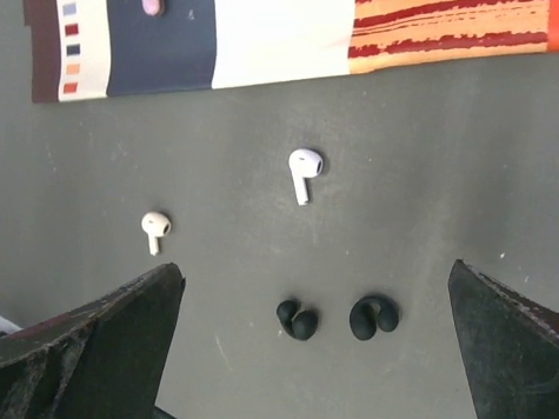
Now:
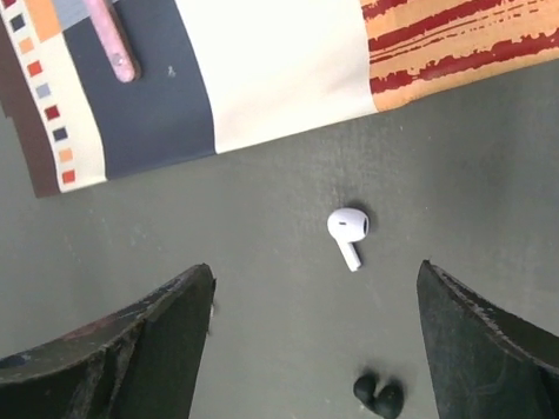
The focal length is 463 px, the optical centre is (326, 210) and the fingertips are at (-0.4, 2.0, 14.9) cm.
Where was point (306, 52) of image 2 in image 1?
[305, 20]
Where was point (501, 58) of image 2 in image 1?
[445, 47]
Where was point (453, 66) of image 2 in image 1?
[411, 47]
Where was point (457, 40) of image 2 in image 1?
[417, 29]
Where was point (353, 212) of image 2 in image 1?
[312, 153]
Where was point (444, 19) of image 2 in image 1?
[411, 13]
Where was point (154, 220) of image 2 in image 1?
[138, 140]
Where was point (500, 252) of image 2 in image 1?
[418, 203]
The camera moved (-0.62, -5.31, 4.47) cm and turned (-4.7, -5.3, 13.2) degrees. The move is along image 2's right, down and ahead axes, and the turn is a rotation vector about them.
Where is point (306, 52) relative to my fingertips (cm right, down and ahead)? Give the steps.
In image 1: (305, 20)
Lens distortion: small
With the camera's turn undone = (305, 20) rotated by (4.7, 5.3, -13.2) degrees = (299, -19)
Disparity in y = -19 - 52 = -71 px
Pixels from centre = -19 - 210 = -229 px
Depth = (focal length * move down - pixels from centre * move ahead) / disparity = (463 * (-5.31) - (-229) * 4.47) / (-71) = (-2458.53 - (-1023.63)) / (-71) = -1434.9 / (-71) = 20.2 cm
Right of the camera = (x - centre x) * depth / focal length = (306 - 326) * 20.2 / 463 = -0.9 cm
Down from the camera = (y - centre y) * depth / focal length = (52 - 210) * 20.2 / 463 = -6.9 cm
Offset = (right, down, depth) - fingertips = (-0.9, -6.9, 20.2) - (-0.4, 2.0, 14.9) = (-0.5, -8.9, 5.3) cm
Is that point where the fingertips would close? no
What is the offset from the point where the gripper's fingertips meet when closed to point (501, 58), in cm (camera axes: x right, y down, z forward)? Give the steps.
In image 1: (445, 47)
Lens distortion: small
With the camera's turn undone = (445, 47) rotated by (4.7, 5.3, -13.2) degrees = (449, -31)
Disparity in y = -31 - 58 = -89 px
Pixels from centre = -31 - 210 = -241 px
Depth = (focal length * move down - pixels from centre * move ahead) / disparity = (463 * (-5.31) - (-241) * 4.47) / (-89) = (-2458.53 - (-1077.27)) / (-89) = -1381.26 / (-89) = 15.5 cm
Right of the camera = (x - centre x) * depth / focal length = (501 - 326) * 15.5 / 463 = 5.9 cm
Down from the camera = (y - centre y) * depth / focal length = (58 - 210) * 15.5 / 463 = -5.1 cm
Offset = (right, down, depth) - fingertips = (5.9, -5.1, 15.5) - (-0.4, 2.0, 14.9) = (6.3, -7.1, 0.6) cm
Is that point where the fingertips would close? no
